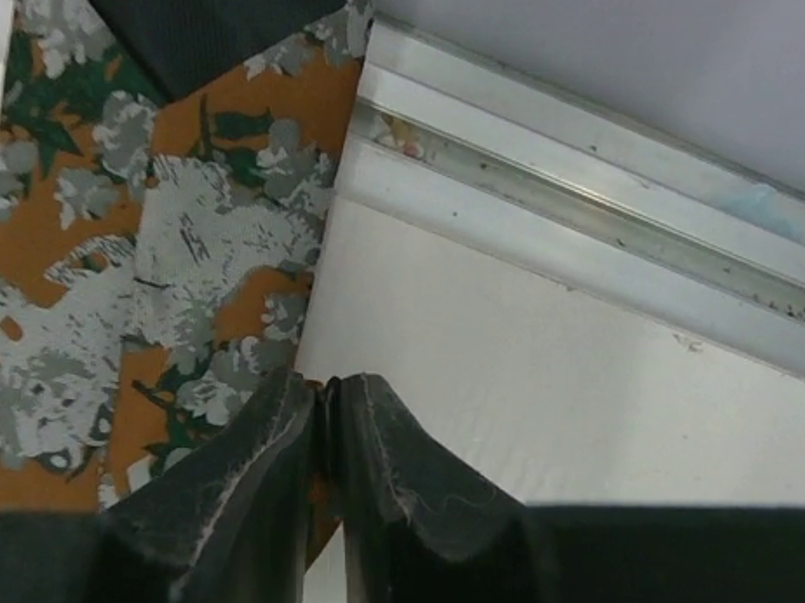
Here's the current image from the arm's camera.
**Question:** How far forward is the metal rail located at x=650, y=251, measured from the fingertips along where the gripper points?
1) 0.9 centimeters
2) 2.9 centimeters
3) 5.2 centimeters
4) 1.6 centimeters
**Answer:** 3) 5.2 centimeters

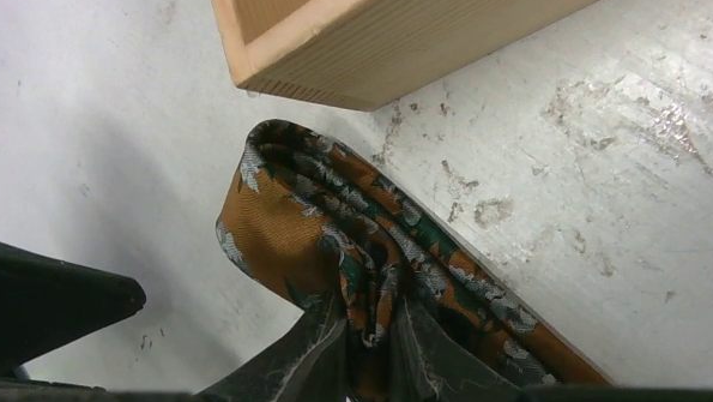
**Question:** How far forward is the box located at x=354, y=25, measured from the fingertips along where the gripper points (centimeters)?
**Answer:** 1.6 centimeters

